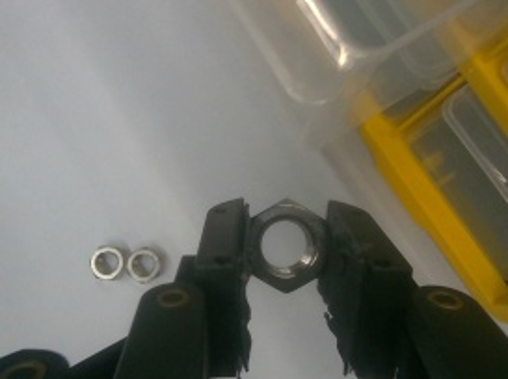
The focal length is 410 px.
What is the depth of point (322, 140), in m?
0.286
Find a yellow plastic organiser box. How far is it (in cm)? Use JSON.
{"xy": [471, 190], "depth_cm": 22.6}
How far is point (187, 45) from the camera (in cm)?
29.2
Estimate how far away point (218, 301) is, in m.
0.078
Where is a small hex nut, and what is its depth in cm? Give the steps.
Position in the image: (285, 277)
Edge pixels: (266, 284), (304, 207)
Span in pixels = √((304 - 266)² + (284 - 207)²) = 86 px
Physical span ≈ 2.0 cm
Distance from the camera = focal length × physical span / span in pixels = 410 × 2.0 / 86 = 9.5 cm
